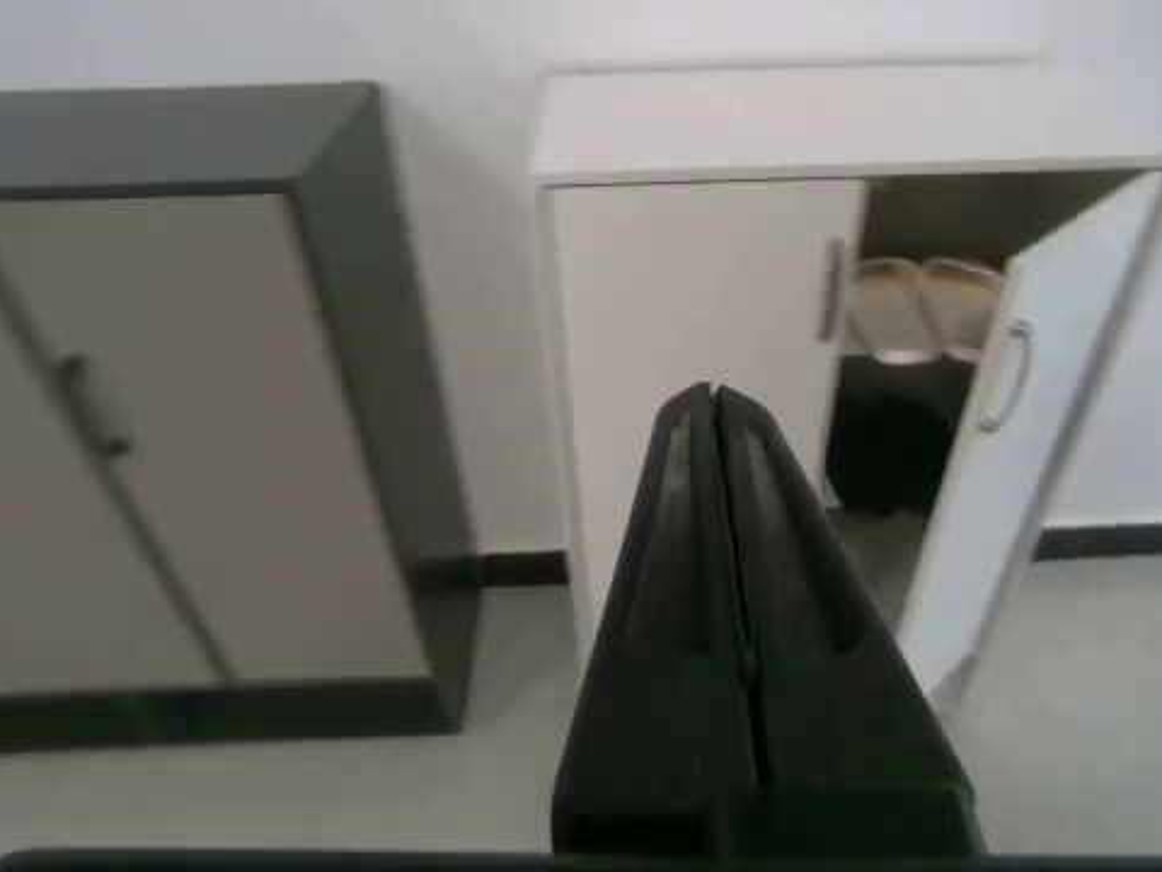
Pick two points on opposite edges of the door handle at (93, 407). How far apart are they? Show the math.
Physical span: about 10.0 cm
Endpoints: (65, 360), (122, 456)
Span in pixels = sqrt((122 - 65)^2 + (456 - 360)^2) = 112 px
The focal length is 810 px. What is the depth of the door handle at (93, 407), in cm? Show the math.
Distance = focal length * physical span / span in pixels = 810 * 10.0 / 112 = 72.3 cm
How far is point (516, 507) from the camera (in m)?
1.179
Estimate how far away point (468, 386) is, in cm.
103.6
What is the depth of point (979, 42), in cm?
80.5
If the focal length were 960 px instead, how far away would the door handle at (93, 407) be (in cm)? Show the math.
Distance = focal length * physical span / span in pixels = 960 * 10.0 / 112 = 85.7 cm
